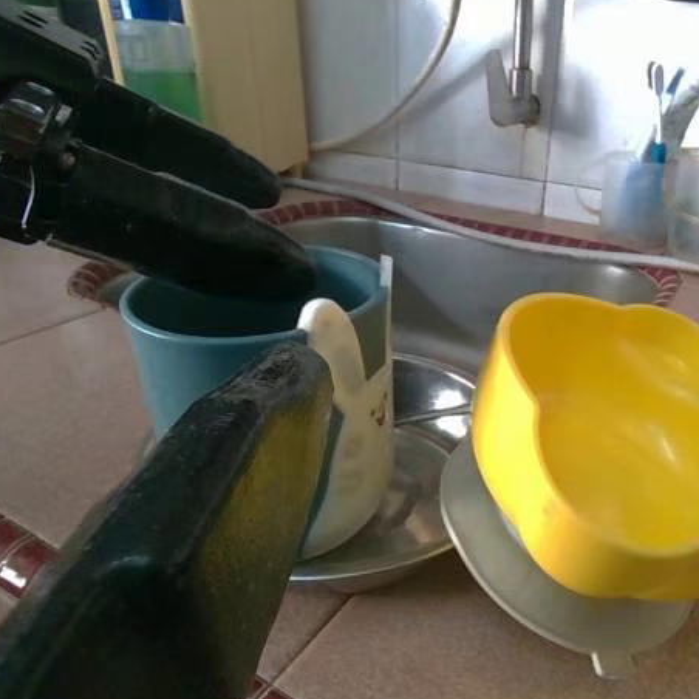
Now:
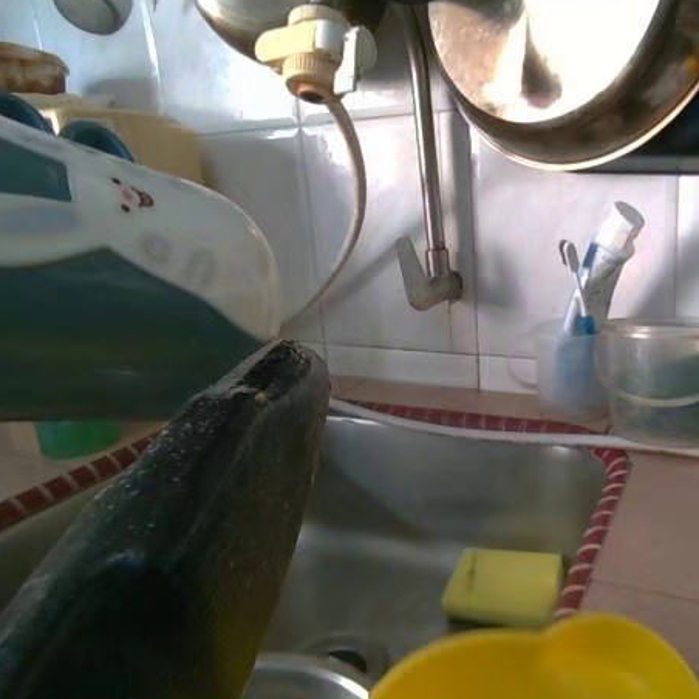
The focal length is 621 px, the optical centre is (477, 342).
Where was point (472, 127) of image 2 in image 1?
out of view
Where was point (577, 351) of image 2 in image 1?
[645, 178]
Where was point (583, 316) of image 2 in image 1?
[657, 143]
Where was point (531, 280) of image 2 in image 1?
[608, 110]
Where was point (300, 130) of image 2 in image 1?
out of view
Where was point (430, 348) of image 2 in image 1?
[500, 171]
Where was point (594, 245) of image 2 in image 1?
[681, 71]
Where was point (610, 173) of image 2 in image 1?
out of view
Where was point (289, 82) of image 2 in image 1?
out of view
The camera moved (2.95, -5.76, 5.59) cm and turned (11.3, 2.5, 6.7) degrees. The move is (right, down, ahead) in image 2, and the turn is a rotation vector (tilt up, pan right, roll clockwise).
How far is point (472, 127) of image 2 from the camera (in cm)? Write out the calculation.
Match in image 1: out of view, so can't triangulate
Depth ≈ 56.7 cm
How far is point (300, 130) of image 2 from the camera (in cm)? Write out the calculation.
Match in image 1: out of view, so can't triangulate
Depth ≈ 63.9 cm
